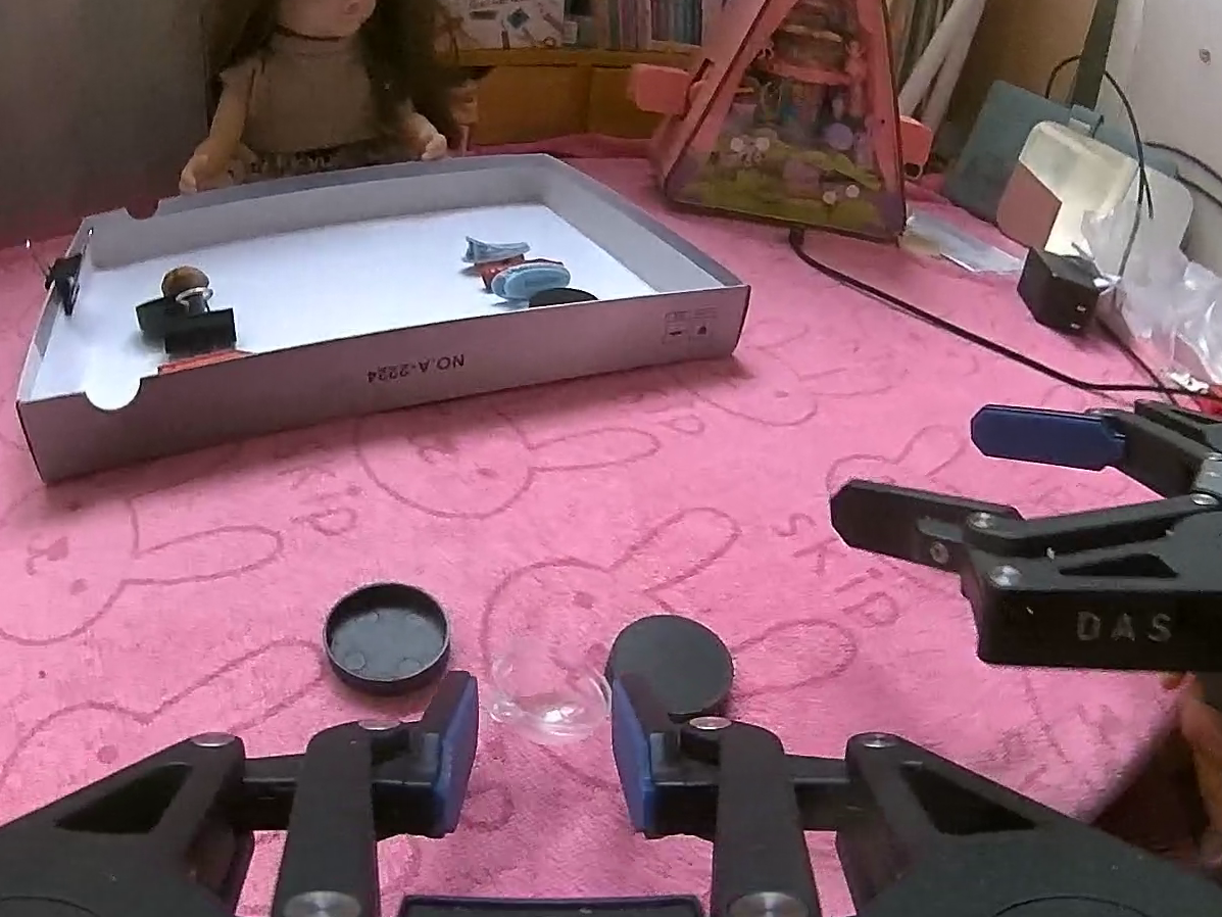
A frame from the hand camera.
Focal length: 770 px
Q1. If a cursor moved straight across the picture from left to right, would it pass the pink triangular toy house before the black lid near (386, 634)?
(a) yes
(b) no
A1. (b) no

Q2. If something moved straight from the lens to each object at the same pace, which trip, to the black lid or the pink triangular toy house, would be quicker?
(a) the pink triangular toy house
(b) the black lid
A2. (b) the black lid

Q3. When the wrist drifts right in the image from above the pink triangular toy house, is it going toward or away from the black lid?
(a) toward
(b) away from
A3. (b) away from

